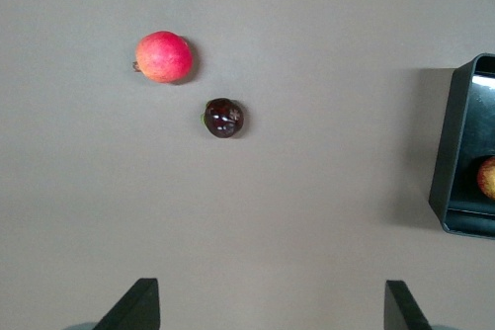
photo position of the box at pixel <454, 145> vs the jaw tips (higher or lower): higher
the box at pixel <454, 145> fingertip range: 42.0 cm
